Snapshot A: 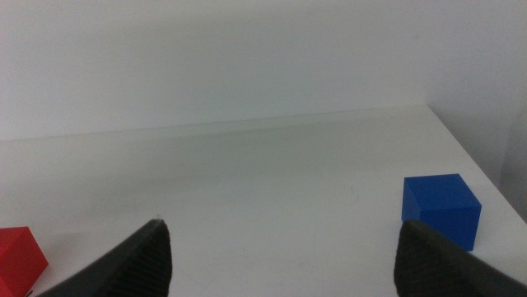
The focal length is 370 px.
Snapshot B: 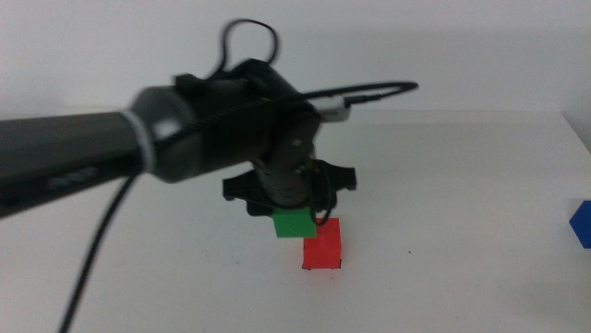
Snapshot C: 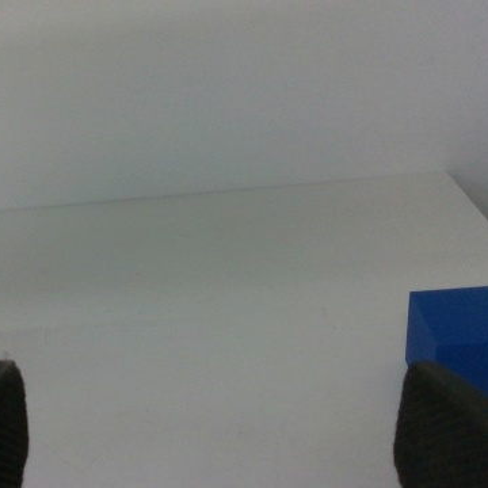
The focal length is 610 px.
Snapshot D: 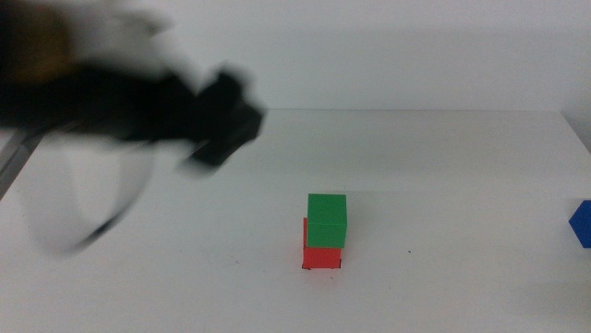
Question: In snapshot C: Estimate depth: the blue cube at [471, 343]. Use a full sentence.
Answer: Relative to the camera, the blue cube at [471, 343] sits at a depth of 12.0 inches.

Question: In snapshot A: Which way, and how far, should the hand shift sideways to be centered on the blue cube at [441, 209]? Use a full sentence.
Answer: The lateral offset of the blue cube at [441, 209] from the gripper fingertips is 5.4 inches right.

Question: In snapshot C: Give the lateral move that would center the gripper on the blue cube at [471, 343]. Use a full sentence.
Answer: Centering the tool tip on the blue cube at [471, 343] calls for a sideways translation of 5.4 inches right.

